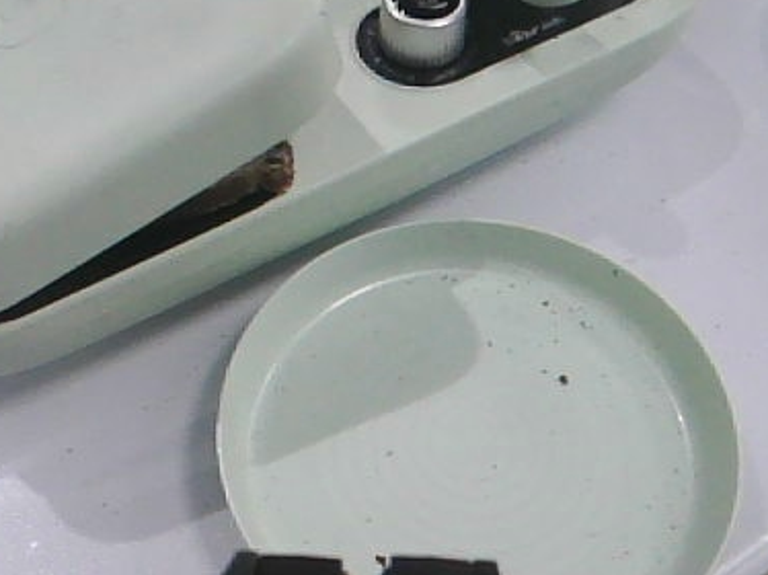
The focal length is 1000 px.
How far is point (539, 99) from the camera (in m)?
0.398
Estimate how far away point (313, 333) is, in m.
0.392
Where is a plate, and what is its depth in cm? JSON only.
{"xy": [454, 389], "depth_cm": 38.3}
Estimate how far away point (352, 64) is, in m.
0.390
